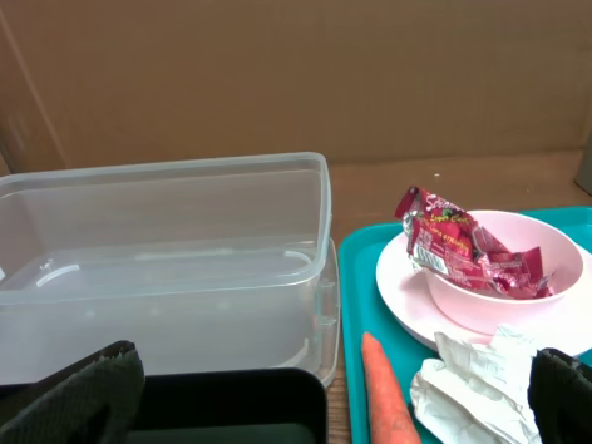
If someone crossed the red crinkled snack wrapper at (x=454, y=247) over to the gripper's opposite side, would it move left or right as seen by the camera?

Left

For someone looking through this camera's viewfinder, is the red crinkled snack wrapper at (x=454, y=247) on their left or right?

Right

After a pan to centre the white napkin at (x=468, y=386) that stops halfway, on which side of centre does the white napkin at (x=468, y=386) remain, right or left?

Right

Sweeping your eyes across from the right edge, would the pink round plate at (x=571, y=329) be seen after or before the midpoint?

Before

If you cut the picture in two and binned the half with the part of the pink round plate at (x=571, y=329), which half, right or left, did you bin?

Right

